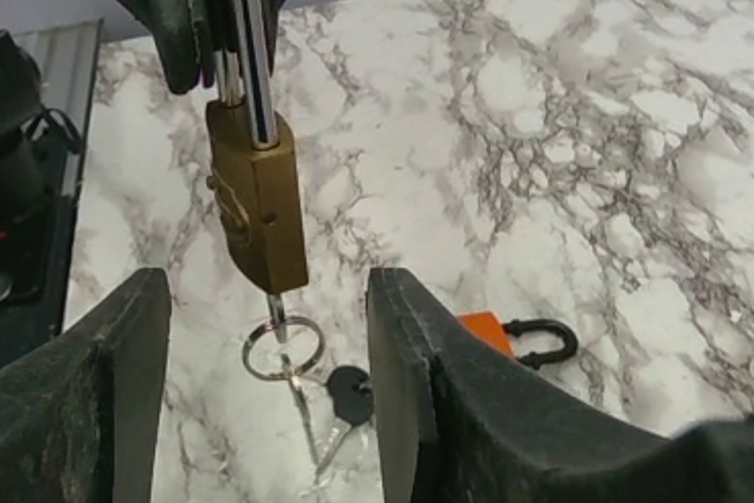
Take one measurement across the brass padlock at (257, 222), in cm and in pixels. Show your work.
Real span ≈ 3.2 cm
Opposite edges: (246, 109), (265, 290)
Span in the image = √((265 − 246)² + (290 − 109)²) = 182 px
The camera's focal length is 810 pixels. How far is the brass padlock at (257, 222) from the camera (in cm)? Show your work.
Depth = focal length × real span ÷ span in the image = 810 × 3.2 ÷ 182 = 14.2 cm
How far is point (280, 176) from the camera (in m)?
0.132
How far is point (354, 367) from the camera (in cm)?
45.8
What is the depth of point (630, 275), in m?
0.488
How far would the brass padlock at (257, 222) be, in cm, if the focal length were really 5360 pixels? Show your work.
Depth = focal length × real span ÷ span in the image = 5360 × 3.2 ÷ 182 = 94.2 cm
